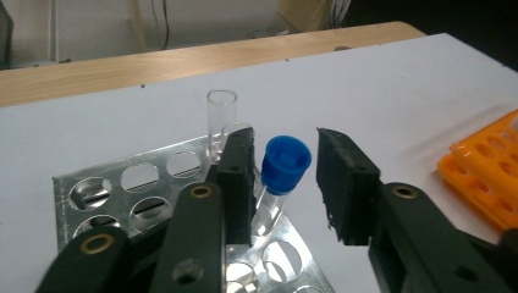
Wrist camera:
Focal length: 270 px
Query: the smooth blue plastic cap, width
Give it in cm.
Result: Somewhere near 1.2 cm.
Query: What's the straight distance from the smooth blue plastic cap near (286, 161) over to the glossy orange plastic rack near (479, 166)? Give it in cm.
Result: I'd say 22.8 cm.
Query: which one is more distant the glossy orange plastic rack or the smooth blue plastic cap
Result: The glossy orange plastic rack, by depth.
